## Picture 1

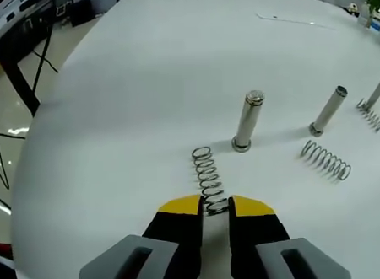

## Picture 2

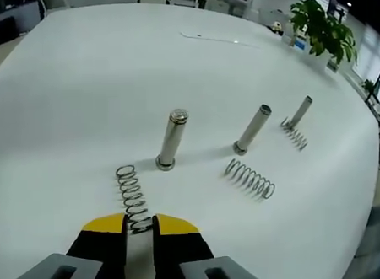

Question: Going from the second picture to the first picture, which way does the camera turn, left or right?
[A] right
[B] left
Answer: [B] left

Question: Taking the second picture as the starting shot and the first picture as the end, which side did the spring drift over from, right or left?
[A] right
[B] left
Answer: [B] left

